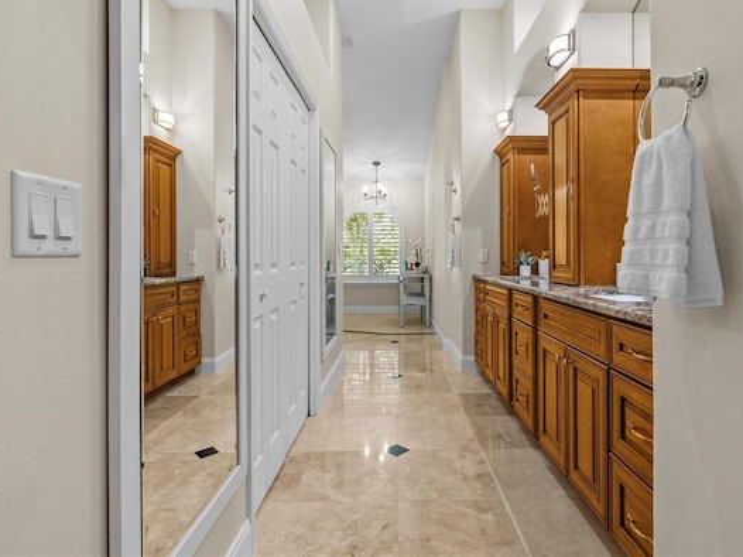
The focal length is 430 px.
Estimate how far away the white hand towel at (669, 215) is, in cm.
85.4
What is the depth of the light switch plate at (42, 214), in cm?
66.7
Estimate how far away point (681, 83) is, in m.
0.92
